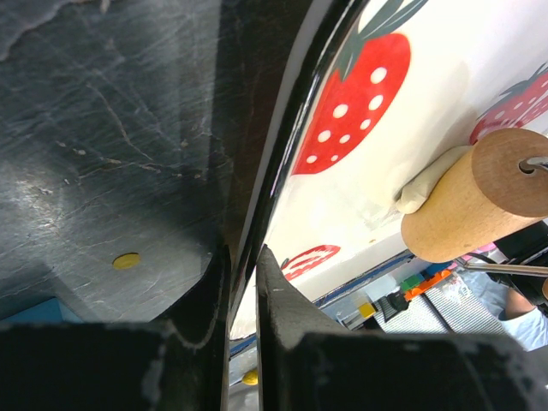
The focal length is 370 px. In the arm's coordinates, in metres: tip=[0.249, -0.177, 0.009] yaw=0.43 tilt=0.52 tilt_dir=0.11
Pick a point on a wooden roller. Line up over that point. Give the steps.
Wooden roller: pixel (490, 199)
Spot straight below the gripper: (240, 245)
Error right in the image ≈ 0.101 m
Error up in the image ≈ 0.007 m
Image right, in the arm's axes = (cos(yaw), sin(yaw)) = (cos(0.43), sin(0.43)) = (0.909, 0.417)
Image up, in the arm's axes = (-sin(yaw), cos(yaw)) = (-0.417, 0.909)
Move = error right × image right + error up × image up = 0.101 × (0.909, 0.417) + 0.007 × (-0.417, 0.909) = (0.089, 0.048) m
Target = tip + move = (0.249, -0.177) + (0.089, 0.048) = (0.338, -0.129) m
Length of the move = √(0.089² + 0.048²) = 0.101 m
Already lined up (within 0.02 m)? 0.101 ≥ 0.02, so no
